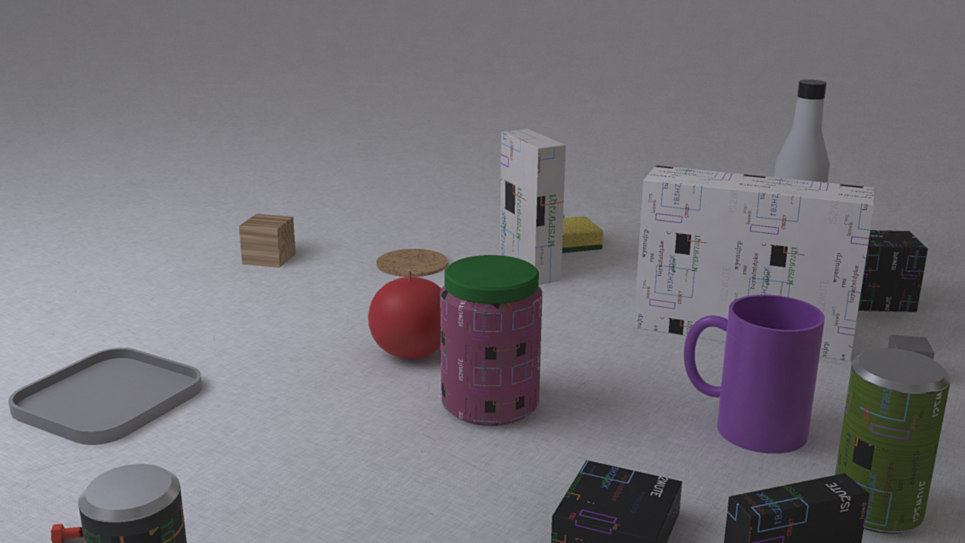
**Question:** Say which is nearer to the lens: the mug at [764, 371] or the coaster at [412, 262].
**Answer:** The mug is nearer the lens.

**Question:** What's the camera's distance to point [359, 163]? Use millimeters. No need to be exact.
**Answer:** 1689 mm or so.

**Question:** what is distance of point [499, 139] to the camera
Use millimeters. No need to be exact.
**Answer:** It's about 1844 mm away.

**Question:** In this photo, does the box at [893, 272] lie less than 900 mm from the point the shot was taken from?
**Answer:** no

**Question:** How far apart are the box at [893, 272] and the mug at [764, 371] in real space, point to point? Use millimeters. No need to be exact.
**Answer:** Roughly 368 mm.

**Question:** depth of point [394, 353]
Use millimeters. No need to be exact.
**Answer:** 987 mm.

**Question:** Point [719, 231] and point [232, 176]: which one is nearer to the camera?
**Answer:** Looks like point [719, 231].

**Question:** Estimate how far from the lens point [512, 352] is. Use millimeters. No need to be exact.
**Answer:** Its depth is about 859 mm.

